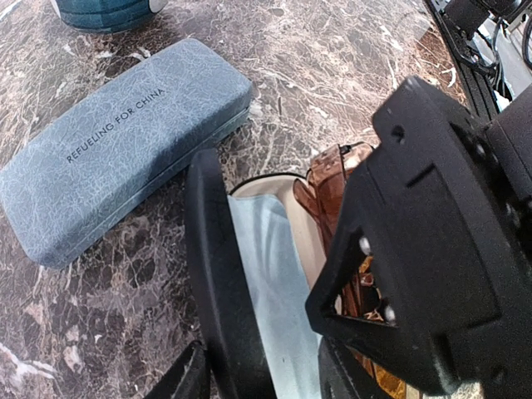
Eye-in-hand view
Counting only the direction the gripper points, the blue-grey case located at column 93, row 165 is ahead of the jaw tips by 60 millimeters.
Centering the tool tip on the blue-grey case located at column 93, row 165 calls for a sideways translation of 87 millimeters to the left.
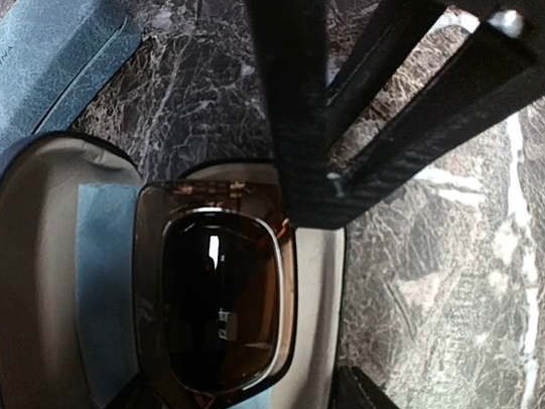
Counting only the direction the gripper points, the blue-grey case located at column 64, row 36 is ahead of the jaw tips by 64 millimeters.
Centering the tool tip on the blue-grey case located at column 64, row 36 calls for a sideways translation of 71 millimeters to the left.
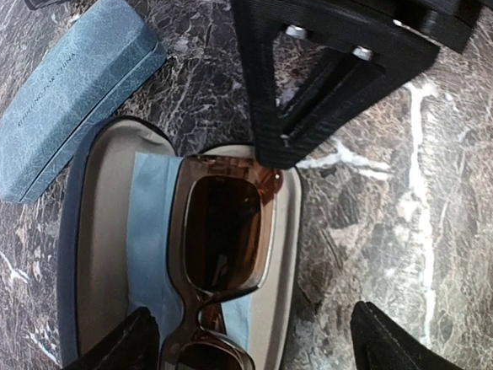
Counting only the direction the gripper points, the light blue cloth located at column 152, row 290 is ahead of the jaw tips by 17 millimeters.
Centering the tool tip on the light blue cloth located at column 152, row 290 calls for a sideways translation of 44 millimeters to the left.
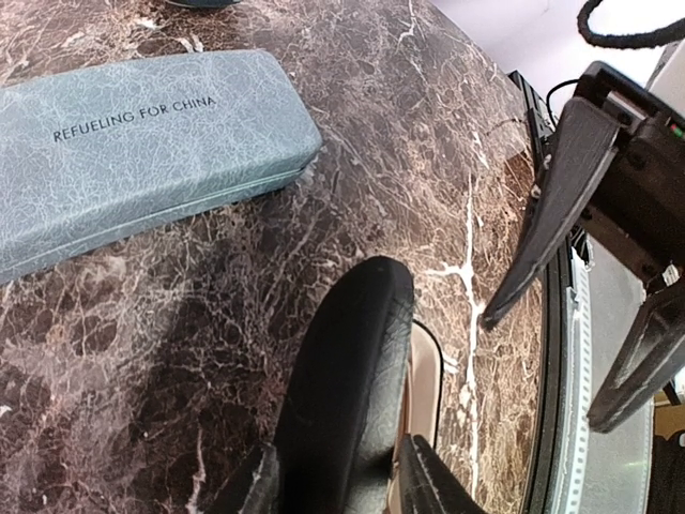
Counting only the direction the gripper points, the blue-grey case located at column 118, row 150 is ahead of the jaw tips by 51 millimeters.
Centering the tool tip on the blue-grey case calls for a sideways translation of 77 millimeters to the left.
